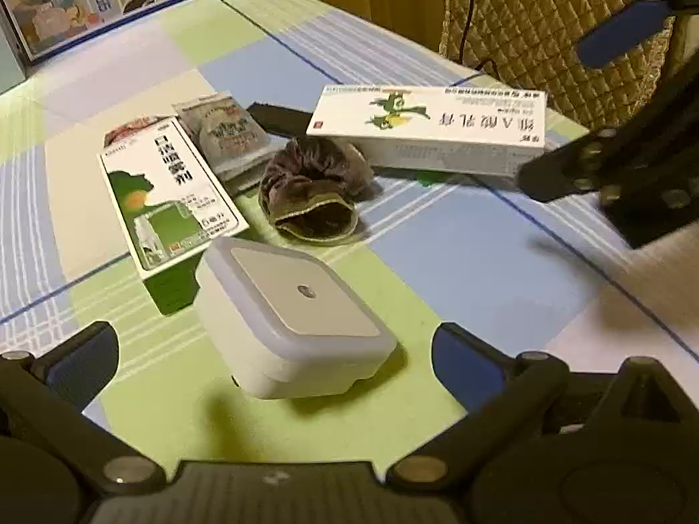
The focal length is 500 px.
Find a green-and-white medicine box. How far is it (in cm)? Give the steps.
Pixel: (169, 197)
Edge pixels: (125, 236), (223, 188)
Span in pixels = sqrt((223 - 125)^2 + (236 - 188)^2) = 109 px
True span: about 5.5 cm
Distance = focal length * true span / span in pixels = 500 * 5.5 / 109 = 25.2 cm
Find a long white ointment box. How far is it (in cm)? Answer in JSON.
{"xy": [430, 126], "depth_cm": 23.6}
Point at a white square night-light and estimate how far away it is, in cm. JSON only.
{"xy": [293, 315], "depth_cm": 15.8}
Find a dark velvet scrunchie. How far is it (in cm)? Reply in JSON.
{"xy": [312, 187], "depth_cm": 23.1}
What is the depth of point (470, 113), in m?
0.233
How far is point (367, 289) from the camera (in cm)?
22.5
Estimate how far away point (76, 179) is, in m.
0.336
